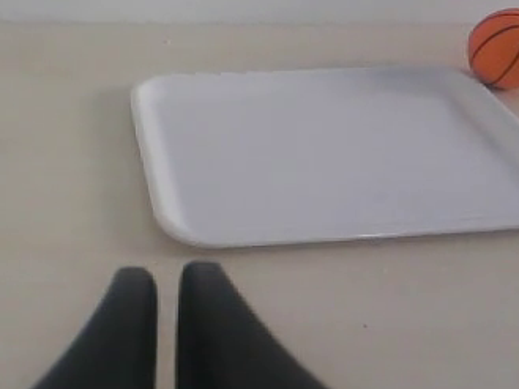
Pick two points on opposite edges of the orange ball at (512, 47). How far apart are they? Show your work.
Physical size ≈ 5.7 cm
Opposite edges: (512, 10), (512, 88)
Size in the image = 88 - 10 = 78 px
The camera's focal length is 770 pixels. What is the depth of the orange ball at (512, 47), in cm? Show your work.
Depth = focal length * physical size / size in the image = 770 * 5.7 / 78 = 56.3 cm
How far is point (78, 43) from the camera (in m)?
0.64
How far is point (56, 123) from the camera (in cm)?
52.8
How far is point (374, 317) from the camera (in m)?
0.38
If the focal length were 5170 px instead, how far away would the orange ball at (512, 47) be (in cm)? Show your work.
Depth = focal length * physical size / size in the image = 5170 * 5.7 / 78 = 377.8 cm
